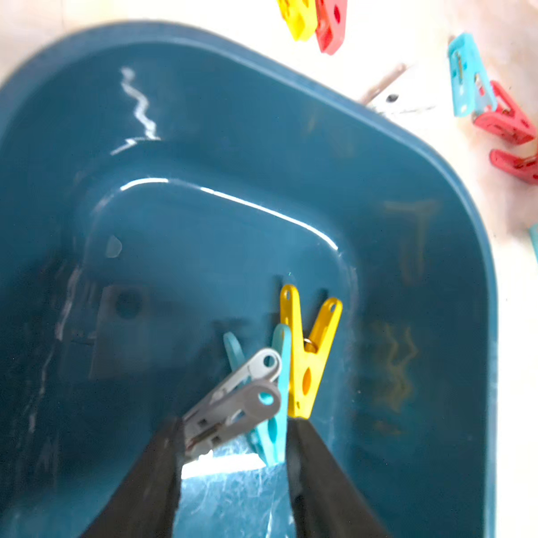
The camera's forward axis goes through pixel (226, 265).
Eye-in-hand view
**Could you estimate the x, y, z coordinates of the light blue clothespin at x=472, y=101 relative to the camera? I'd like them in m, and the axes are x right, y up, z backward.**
[0.167, 0.107, -0.210]

